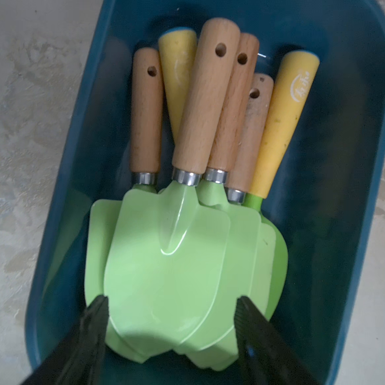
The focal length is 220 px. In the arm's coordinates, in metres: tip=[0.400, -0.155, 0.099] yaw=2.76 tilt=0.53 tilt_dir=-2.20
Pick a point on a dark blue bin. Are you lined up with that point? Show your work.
Dark blue bin: pixel (348, 126)
Where the gripper would land: (166, 270)
Gap right in the image ≈ 0.116 m
Gap up in the image ≈ 0.085 m
Image right, in the arm's axes = (cos(yaw), sin(yaw)) = (cos(2.76), sin(2.76)) = (-0.928, 0.372)
Image up, in the arm's axes = (-sin(yaw), cos(yaw)) = (-0.372, -0.928)
Move = gap right * image right + gap up * image up = 0.116 * (-0.928, 0.372) + 0.085 * (-0.372, -0.928) = (-0.139, -0.036) m
New position = tip + move = (0.400, -0.155) + (-0.139, -0.036) = (0.261, -0.191) m
Length of the move = sqrt((-0.139)^2 + (-0.036)^2) = 0.144 m
Lined up (within 0.02 m)? 0.144 >= 0.02, so no
